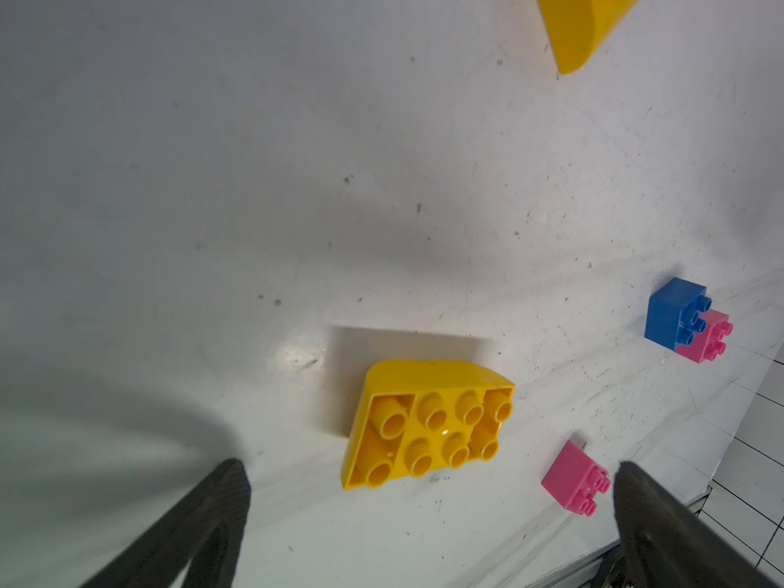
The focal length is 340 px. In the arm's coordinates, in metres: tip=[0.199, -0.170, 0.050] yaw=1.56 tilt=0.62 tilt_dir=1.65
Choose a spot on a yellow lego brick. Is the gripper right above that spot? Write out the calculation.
Yellow lego brick: pixel (431, 414)
Going straight down, the gripper lands at: (401, 434)
Gap right in the image ~ 0.014 m
Gap up in the image ~ -0.003 m
Image right, in the arm's axes = (cos(yaw), sin(yaw)) = (cos(1.56), sin(1.56)) = (0.011, 1.000)
Image up, in the arm's axes = (-sin(yaw), cos(yaw)) = (-1.000, 0.011)
Move = gap right * image right + gap up * image up = 0.014 * (0.011, 1.000) + (-0.003) * (-1.000, 0.011) = (0.003, 0.014) m
Target = tip + move = (0.199, -0.170) + (0.003, 0.014) = (0.202, -0.156) m
Distance to move = sqrt(0.003**2 + 0.014**2) = 0.014 m
Lined up (within 0.02 m)? 0.014 < 0.02, so yes
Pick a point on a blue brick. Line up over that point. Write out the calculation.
Blue brick: pixel (674, 324)
Going straight down, the gripper lands at: (401, 434)
Gap right in the image ~ 0.195 m
Gap up in the image ~ -0.027 m (as if seen from straight overhead; perspective puts the point's pixel above the landing spot)
Image right, in the arm's axes = (cos(yaw), sin(yaw)) = (cos(1.56), sin(1.56)) = (0.011, 1.000)
Image up, in the arm's axes = (-sin(yaw), cos(yaw)) = (-1.000, 0.011)
Move = gap right * image right + gap up * image up = 0.195 * (0.011, 1.000) + (-0.027) * (-1.000, 0.011) = (0.029, 0.195) m
Target = tip + move = (0.199, -0.170) + (0.029, 0.195) = (0.228, 0.025) m
Distance to move = sqrt(0.029**2 + 0.195**2) = 0.197 m
Already lined up (within 0.02 m)? 0.197 >= 0.02, so no
